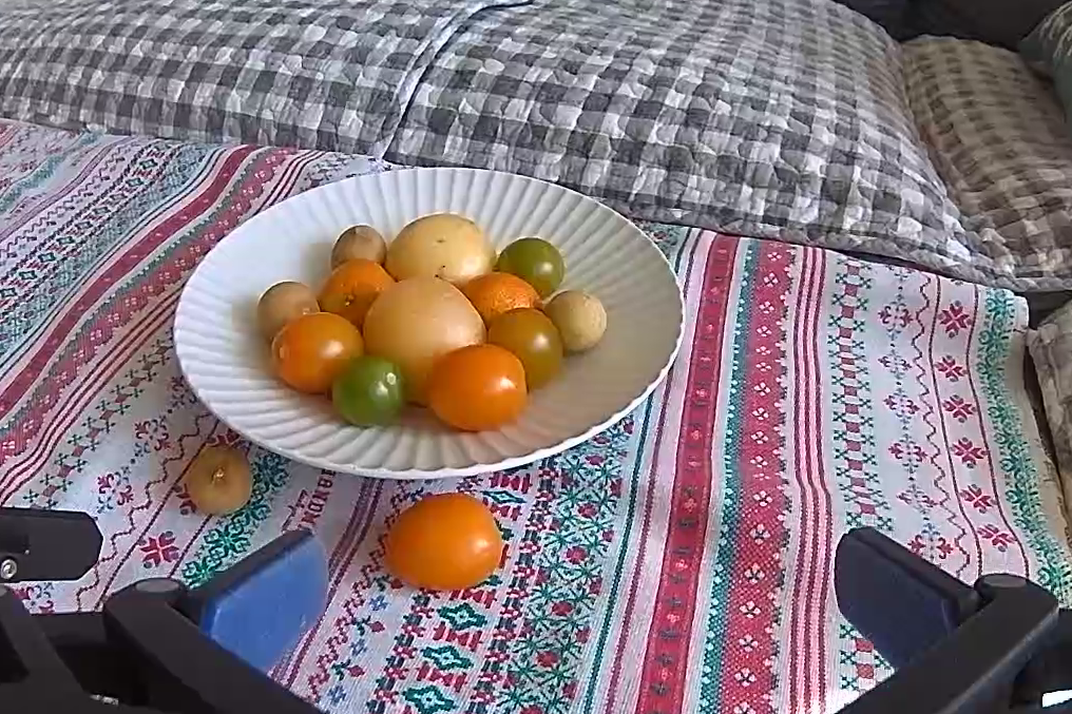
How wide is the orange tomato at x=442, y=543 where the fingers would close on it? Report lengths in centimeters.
3.9
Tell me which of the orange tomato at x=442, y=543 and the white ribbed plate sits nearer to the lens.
orange tomato
